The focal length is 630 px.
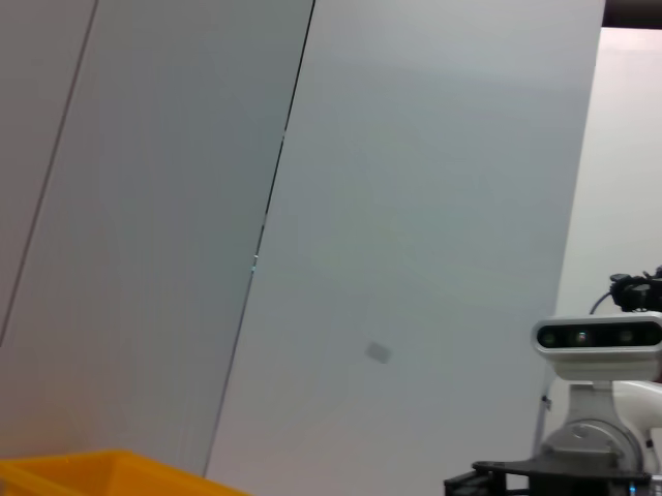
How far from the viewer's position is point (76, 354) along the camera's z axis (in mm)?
571

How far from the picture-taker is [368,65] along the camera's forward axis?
2.925 ft

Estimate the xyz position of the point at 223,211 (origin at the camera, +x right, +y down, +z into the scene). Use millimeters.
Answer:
(-124, -49, 779)

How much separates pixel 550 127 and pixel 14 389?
67.7 cm

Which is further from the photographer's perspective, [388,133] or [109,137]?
[388,133]

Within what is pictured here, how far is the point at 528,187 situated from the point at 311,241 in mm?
293

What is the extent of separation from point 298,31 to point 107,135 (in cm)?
42.4

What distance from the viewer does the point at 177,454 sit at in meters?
0.785

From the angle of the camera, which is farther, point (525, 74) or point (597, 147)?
point (597, 147)

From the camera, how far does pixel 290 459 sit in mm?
840

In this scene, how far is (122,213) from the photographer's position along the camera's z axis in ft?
1.954

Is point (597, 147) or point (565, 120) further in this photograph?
point (597, 147)

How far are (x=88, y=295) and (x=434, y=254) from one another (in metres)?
0.442

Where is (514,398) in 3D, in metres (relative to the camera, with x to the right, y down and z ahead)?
(0.234, 0.182, 0.780)

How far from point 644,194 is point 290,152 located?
1221 mm

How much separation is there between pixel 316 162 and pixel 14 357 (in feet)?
1.628

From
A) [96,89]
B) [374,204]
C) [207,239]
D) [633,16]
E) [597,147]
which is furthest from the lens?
[633,16]

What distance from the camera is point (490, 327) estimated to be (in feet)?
2.621

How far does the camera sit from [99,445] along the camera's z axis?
0.630 m

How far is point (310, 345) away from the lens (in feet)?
2.805

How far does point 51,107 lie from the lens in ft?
1.617

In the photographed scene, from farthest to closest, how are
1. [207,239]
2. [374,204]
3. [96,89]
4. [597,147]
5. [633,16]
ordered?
[633,16] → [597,147] → [374,204] → [207,239] → [96,89]

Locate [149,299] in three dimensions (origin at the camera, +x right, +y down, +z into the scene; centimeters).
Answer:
(-18.3, 5.1, 66.2)
